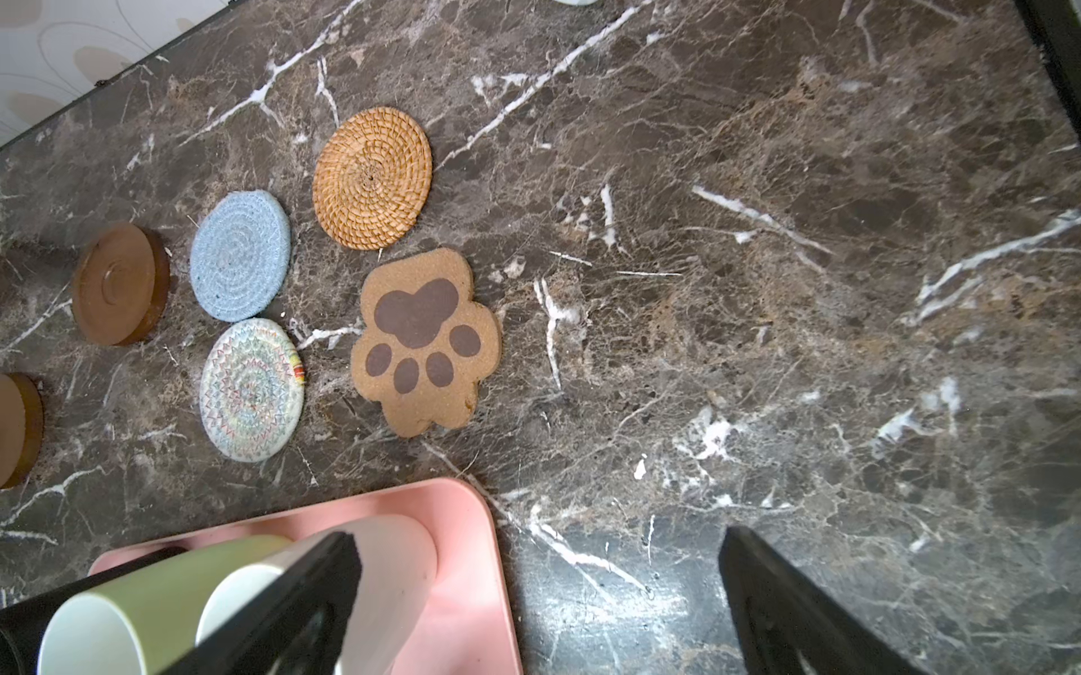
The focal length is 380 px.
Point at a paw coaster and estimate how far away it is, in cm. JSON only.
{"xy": [429, 345], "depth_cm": 26.9}
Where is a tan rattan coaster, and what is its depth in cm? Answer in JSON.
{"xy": [373, 167], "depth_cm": 29.5}
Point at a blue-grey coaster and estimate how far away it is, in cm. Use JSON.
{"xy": [242, 237], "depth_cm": 32.1}
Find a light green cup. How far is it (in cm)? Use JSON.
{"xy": [137, 640], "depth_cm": 18.3}
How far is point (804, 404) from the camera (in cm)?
21.3
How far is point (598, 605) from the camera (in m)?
0.232
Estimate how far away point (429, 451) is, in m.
0.269
